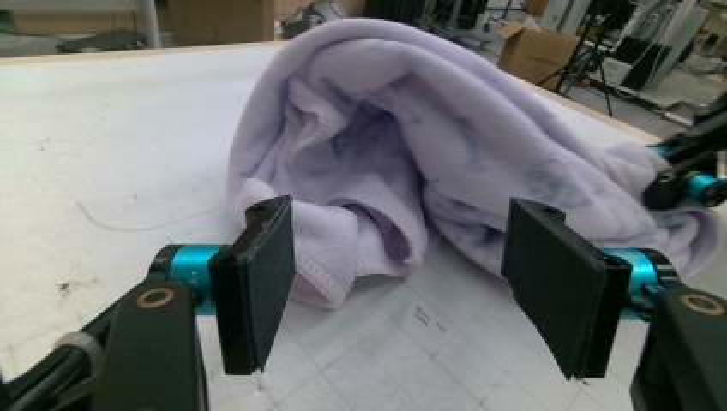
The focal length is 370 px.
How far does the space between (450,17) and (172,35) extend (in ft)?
8.016

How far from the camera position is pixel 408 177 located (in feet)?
0.612

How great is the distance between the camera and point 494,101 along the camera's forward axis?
15.7 cm

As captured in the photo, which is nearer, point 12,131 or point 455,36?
point 12,131

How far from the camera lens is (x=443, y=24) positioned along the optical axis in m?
3.481

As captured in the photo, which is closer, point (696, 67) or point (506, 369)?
point (506, 369)

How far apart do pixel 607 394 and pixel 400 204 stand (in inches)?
4.60

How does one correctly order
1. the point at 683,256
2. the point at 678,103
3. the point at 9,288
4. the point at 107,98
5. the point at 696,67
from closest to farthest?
the point at 9,288, the point at 683,256, the point at 107,98, the point at 678,103, the point at 696,67

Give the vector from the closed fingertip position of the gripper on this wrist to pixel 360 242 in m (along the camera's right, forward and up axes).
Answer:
(-0.011, 0.050, -0.009)

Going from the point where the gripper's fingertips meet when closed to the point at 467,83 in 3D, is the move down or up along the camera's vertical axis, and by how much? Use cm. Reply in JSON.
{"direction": "up", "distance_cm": 5.9}

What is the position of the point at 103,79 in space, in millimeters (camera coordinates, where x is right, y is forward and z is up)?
(-204, 289, 99)

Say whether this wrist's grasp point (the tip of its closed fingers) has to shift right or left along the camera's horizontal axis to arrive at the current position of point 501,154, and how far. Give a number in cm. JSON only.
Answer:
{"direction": "right", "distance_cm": 5.1}

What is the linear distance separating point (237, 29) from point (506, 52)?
178.6 centimetres

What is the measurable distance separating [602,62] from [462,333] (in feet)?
10.720

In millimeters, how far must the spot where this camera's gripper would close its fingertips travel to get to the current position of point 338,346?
62

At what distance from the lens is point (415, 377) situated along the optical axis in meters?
0.143

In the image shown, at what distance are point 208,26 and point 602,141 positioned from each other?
220.5 centimetres

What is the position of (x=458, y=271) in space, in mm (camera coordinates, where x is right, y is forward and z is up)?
(49, 192, -34)

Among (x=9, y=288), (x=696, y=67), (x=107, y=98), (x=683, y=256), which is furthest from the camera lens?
(x=696, y=67)

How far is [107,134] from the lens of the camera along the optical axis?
232 millimetres

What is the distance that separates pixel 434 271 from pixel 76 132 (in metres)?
0.231

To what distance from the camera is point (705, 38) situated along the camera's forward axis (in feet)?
10.457

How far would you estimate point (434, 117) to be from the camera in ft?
0.541

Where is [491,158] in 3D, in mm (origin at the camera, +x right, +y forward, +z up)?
(57, 166, 21)

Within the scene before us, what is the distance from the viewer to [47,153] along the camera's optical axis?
20.8 centimetres

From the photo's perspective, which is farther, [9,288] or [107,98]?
[107,98]

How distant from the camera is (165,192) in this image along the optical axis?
7.85 inches
